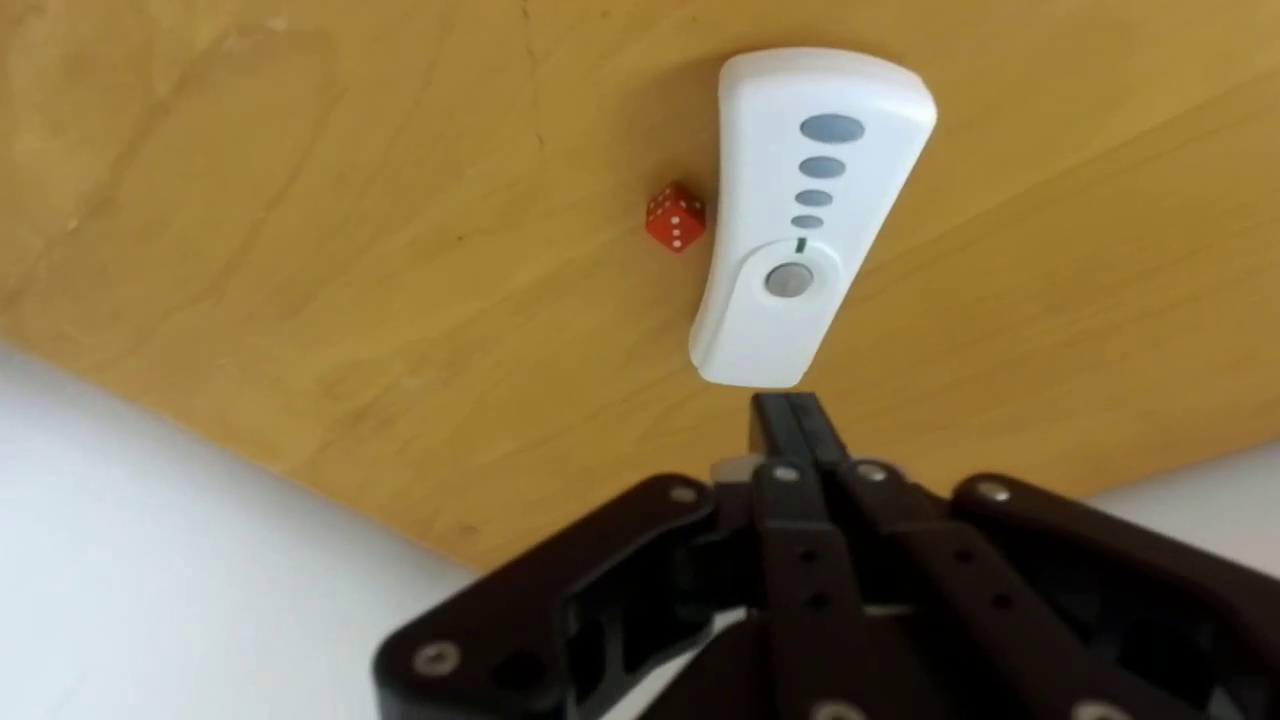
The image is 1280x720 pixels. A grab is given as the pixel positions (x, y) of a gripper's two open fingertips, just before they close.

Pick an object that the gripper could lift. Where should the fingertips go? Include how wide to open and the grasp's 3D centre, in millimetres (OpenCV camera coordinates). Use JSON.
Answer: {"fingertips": [[672, 177], [911, 191]], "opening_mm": 79, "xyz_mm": [48, -59, 241]}

